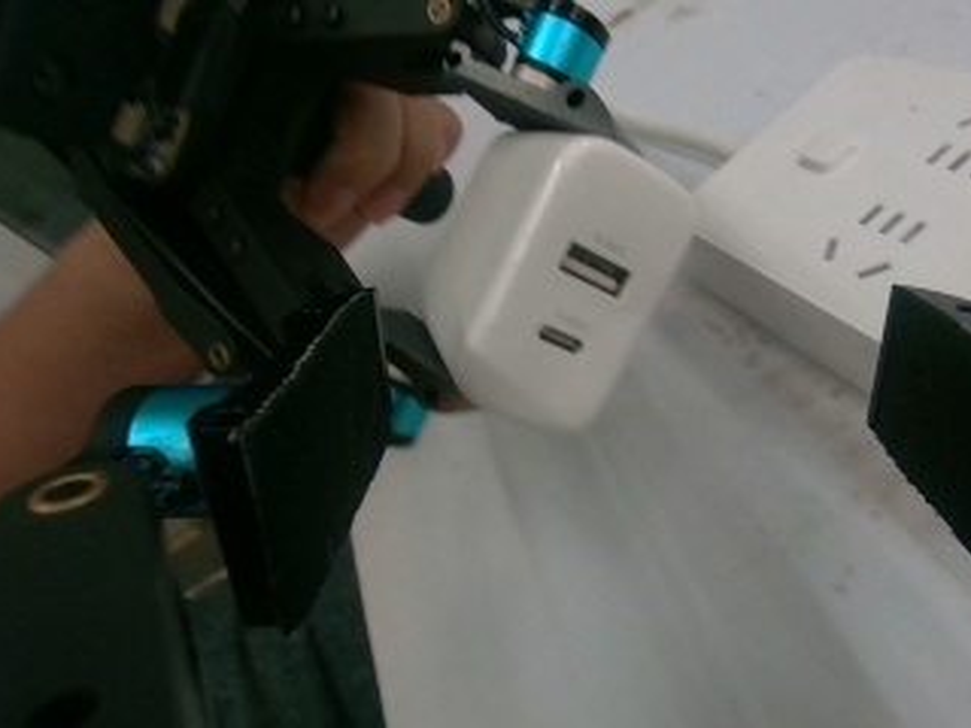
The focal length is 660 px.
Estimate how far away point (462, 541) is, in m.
0.207
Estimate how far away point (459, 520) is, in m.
0.213
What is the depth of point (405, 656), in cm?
19.3
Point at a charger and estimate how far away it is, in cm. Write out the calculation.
Pixel: (568, 235)
Endpoints: (476, 404), (615, 144)
Span in pixels = sqrt((615 - 476)**2 + (404 - 144)**2) = 295 px
Actual span ~ 6.2 cm
Distance = focal length * actual span / span in pixels = 660 * 6.2 / 295 = 13.9 cm
